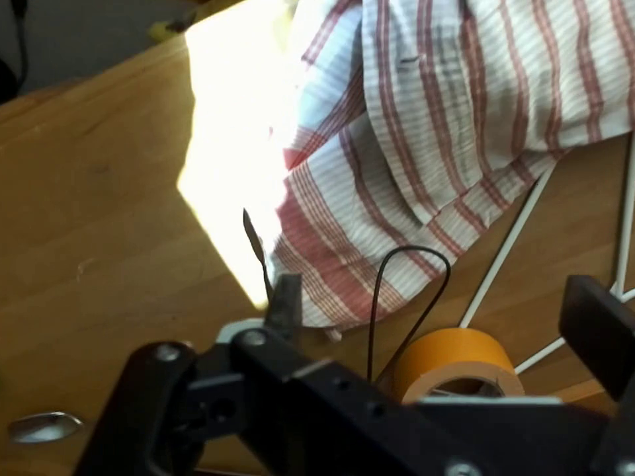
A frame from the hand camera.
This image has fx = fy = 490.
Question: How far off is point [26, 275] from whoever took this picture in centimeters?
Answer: 45.1

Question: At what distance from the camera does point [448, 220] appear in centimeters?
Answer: 39.7

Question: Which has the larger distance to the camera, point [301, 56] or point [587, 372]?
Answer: point [587, 372]

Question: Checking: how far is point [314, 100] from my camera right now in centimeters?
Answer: 33.4

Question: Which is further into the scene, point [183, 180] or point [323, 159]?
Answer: point [183, 180]

